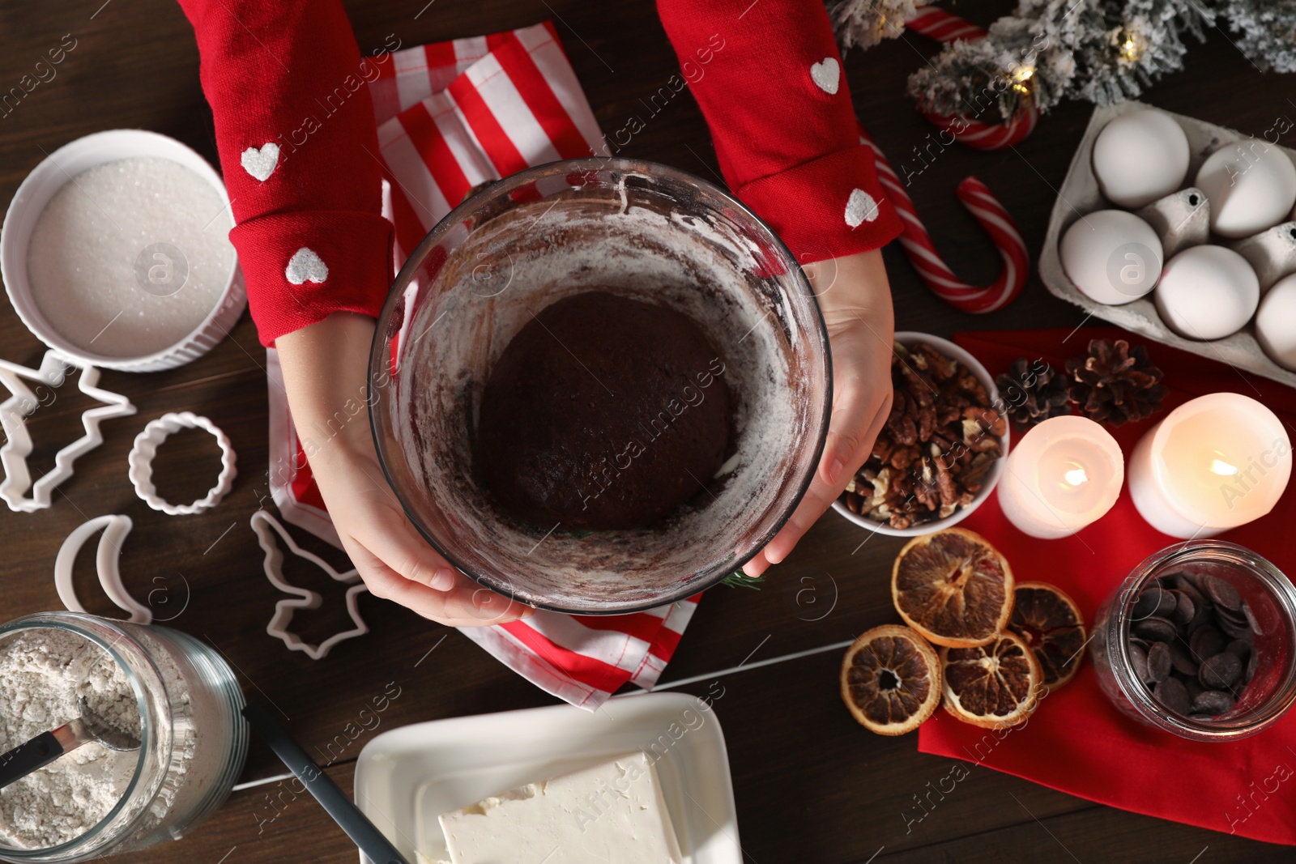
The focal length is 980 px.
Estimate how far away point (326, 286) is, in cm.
48.3
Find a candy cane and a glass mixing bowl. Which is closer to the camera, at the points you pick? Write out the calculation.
Candy cane: at (933, 261), depth ≈ 57.0 cm
Glass mixing bowl: at (625, 259), depth ≈ 47.5 cm
Comparison: 47.5 < 57.0
Closer: glass mixing bowl
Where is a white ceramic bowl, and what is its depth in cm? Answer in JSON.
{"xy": [993, 470], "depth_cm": 54.8}
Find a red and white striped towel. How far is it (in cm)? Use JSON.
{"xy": [428, 177], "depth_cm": 59.0}
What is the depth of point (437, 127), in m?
0.588
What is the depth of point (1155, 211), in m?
0.560
